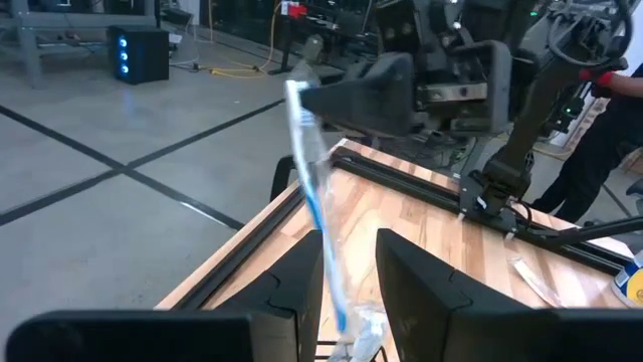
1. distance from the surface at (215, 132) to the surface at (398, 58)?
2.769 m
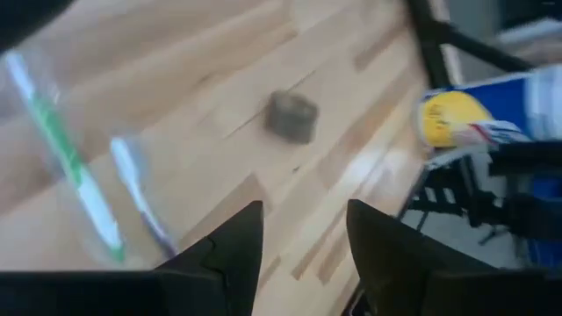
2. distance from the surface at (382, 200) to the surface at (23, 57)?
0.430 m
